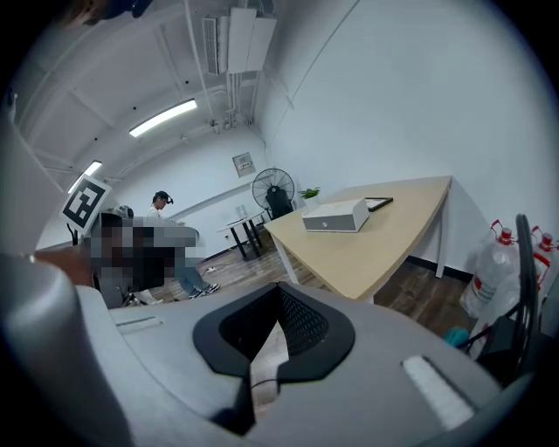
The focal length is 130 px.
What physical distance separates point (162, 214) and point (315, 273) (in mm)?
3833

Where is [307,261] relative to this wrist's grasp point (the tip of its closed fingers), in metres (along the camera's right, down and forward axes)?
(0.088, 0.071, 0.263)

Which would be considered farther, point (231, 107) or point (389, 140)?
point (231, 107)

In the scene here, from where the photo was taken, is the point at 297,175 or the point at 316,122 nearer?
the point at 316,122

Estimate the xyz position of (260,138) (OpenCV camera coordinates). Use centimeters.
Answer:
(-51.2, -213.0, 313.4)

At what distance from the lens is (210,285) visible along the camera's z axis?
74.57 inches

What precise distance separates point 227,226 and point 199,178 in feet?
5.364

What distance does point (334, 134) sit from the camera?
1.184 metres

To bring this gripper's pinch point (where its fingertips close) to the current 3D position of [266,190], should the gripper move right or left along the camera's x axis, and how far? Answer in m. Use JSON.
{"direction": "left", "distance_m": 0.257}

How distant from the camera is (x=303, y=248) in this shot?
459 millimetres

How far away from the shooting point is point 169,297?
1850 millimetres

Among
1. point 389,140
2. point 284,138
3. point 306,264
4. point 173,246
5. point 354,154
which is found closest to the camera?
point 173,246

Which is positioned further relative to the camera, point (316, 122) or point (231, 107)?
point (231, 107)

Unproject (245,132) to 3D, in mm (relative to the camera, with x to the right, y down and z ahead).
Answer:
(-896, -2273, 3022)

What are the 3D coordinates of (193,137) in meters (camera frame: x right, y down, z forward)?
(-2.170, -2.047, 2.634)

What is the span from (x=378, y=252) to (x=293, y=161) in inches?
89.72

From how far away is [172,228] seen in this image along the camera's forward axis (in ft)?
0.455

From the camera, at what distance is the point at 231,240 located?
3214mm

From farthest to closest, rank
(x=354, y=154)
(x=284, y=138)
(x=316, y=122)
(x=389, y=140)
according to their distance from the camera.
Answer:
(x=284, y=138) → (x=316, y=122) → (x=354, y=154) → (x=389, y=140)

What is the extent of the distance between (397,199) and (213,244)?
3.522 metres

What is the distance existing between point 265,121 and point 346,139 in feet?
7.069

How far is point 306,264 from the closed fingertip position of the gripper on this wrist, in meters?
0.285

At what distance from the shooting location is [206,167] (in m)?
2.876

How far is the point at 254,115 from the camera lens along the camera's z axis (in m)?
2.740

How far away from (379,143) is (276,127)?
200.4 cm

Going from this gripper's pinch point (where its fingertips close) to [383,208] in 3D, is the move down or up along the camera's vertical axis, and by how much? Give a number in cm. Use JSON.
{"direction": "up", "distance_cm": 10.1}

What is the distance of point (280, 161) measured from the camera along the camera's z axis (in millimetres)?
2739
